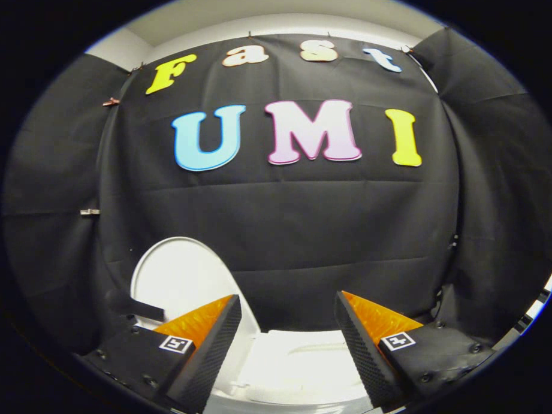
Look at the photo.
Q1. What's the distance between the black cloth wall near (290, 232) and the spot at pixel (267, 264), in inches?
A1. 6.6 in

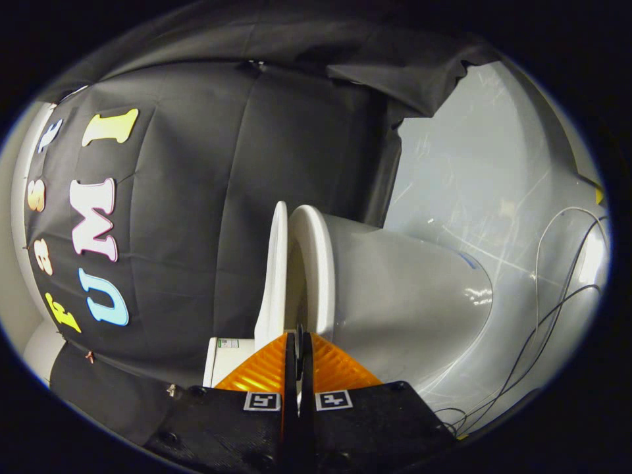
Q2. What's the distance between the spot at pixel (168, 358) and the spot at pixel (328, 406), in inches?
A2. 45.7 in

